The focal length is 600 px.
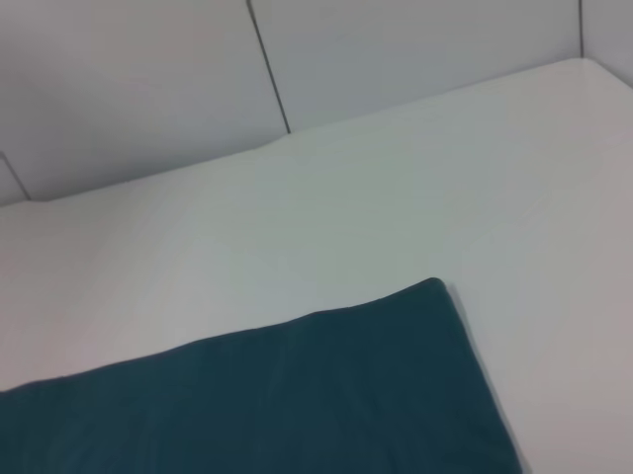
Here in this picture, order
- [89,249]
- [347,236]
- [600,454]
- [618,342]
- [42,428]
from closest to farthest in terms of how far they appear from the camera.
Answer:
1. [600,454]
2. [618,342]
3. [42,428]
4. [347,236]
5. [89,249]

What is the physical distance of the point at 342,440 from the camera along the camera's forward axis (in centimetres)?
38.7

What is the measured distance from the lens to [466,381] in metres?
0.402

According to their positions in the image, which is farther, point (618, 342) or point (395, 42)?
point (395, 42)

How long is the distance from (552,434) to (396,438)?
92 mm

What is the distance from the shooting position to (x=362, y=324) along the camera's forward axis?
475 millimetres

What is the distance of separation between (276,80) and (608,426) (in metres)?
0.608

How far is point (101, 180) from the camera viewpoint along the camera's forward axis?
889mm

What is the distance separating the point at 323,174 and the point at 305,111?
157mm

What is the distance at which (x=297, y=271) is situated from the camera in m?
0.565

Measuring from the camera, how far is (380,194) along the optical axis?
2.125 ft

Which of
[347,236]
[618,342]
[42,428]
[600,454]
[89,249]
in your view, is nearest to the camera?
[600,454]

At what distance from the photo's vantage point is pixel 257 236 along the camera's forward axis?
0.639 m

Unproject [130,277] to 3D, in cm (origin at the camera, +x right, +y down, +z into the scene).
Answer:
(-20.3, 4.0, 63.6)

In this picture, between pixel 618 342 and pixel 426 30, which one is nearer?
pixel 618 342

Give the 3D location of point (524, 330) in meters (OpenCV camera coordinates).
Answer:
(0.143, 0.064, 0.427)

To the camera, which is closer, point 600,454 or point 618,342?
point 600,454

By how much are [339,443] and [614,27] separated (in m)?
0.609

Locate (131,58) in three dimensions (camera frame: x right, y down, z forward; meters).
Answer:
(-0.248, -0.235, 0.783)

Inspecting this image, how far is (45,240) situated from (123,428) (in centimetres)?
40.8

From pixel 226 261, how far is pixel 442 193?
0.765 ft

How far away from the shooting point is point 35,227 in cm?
81.8

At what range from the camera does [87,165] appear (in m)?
0.875
